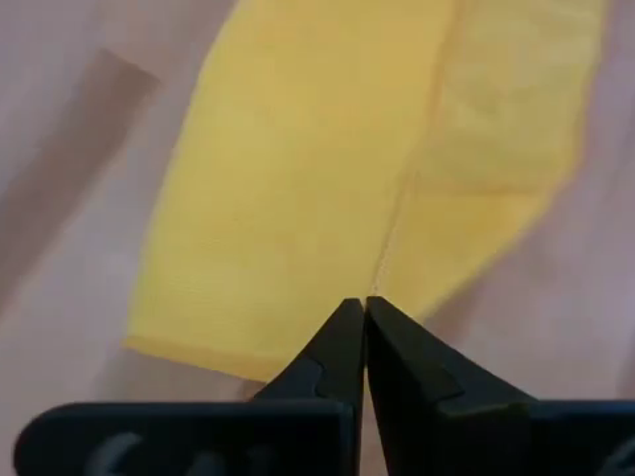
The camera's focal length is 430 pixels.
1. From the camera, how far is the point at x=296, y=222? Reply in plain English.
In camera coordinates, the point at x=296, y=222 has a depth of 18.9 centimeters.
2. The point at x=568, y=208 closer than the point at x=119, y=87? Reply YES or NO.
NO
3. between the point at x=606, y=245 and the point at x=328, y=279 which is further from camera
Reply in plain English.
When the point at x=606, y=245 and the point at x=328, y=279 are compared by camera distance, the farther is the point at x=606, y=245.
4. Compute the depth of the point at x=634, y=204 in camera coordinates. Reply in plain English.
Seen from the camera, the point at x=634, y=204 lies at a depth of 23.2 centimeters.
5. How far back from the lens is the point at x=72, y=70? Reply in plain English.
The range from the camera to the point at x=72, y=70 is 18.5 centimeters.
